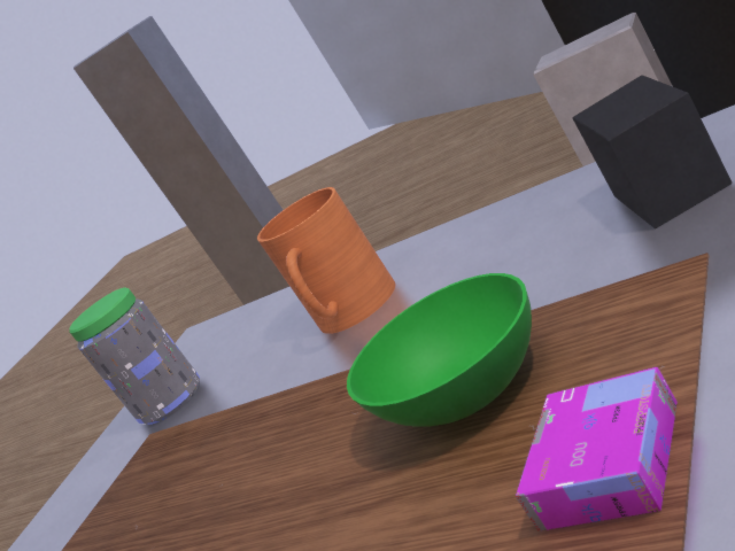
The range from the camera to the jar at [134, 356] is 97 cm.
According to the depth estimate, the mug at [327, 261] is 90 cm from the camera.
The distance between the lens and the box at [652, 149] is 73 cm.
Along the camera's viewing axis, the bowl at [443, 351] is 73 cm out.
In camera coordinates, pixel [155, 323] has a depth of 100 cm.
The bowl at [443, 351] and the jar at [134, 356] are 38 cm apart.
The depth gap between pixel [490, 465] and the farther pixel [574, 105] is 128 cm.
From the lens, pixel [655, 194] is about 74 cm away.
